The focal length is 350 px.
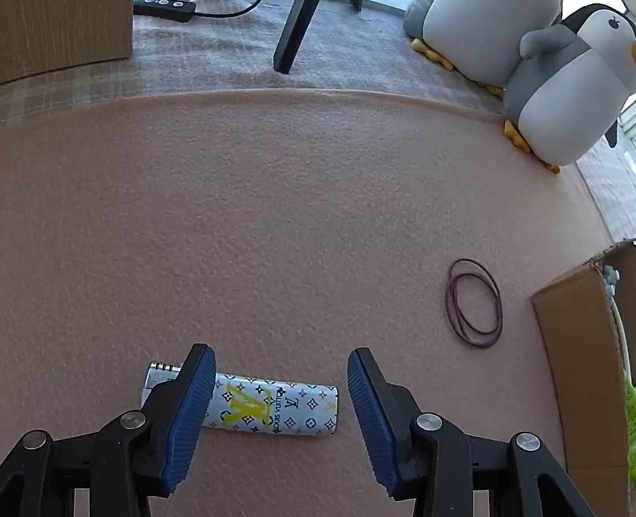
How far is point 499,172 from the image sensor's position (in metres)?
0.282

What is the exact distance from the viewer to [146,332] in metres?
0.134

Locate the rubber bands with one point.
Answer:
[475,302]

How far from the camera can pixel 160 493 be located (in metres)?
0.057

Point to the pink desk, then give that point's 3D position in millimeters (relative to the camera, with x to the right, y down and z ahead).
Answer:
(224, 225), at (-46, -16, 167)

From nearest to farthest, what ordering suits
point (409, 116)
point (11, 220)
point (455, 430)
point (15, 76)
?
point (455, 430) → point (11, 220) → point (15, 76) → point (409, 116)

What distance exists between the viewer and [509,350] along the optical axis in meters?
0.204

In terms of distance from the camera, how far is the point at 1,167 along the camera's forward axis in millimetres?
131

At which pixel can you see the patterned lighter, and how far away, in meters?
(266,406), 0.131 meters

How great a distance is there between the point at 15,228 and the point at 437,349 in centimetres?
23.5

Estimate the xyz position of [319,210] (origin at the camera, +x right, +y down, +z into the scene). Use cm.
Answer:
(0.1, -2.6, 19.1)

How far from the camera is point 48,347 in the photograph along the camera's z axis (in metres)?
0.114

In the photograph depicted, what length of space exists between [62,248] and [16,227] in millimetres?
33

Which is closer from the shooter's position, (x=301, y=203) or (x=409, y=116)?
(x=301, y=203)

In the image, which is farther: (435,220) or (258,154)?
(435,220)

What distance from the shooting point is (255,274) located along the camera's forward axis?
6.42 inches

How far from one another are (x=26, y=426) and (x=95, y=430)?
1.36 inches

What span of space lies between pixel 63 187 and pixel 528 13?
0.435 meters

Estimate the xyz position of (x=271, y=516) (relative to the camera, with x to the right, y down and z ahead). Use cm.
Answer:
(-1.7, 11.2, 12.1)

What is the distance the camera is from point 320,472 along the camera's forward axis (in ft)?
0.448
